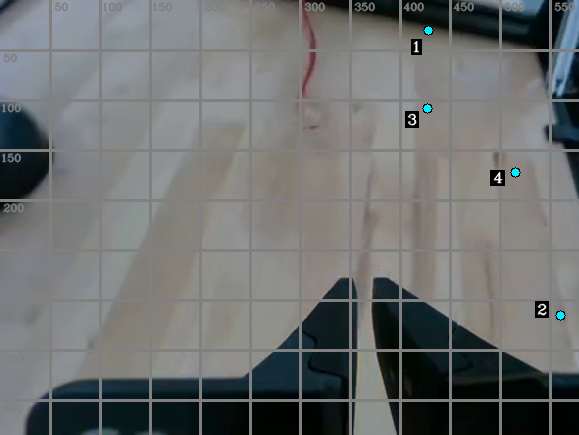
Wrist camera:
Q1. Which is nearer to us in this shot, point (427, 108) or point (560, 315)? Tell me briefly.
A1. Looks like point (560, 315).

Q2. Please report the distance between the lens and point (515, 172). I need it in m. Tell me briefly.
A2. Close to 0.412 m.

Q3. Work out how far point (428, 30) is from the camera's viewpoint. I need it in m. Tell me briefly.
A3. Roughly 0.568 m.

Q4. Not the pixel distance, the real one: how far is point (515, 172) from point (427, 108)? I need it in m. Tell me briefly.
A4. About 0.129 m apart.

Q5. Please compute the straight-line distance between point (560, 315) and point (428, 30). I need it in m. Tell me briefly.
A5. Approximately 0.444 m.

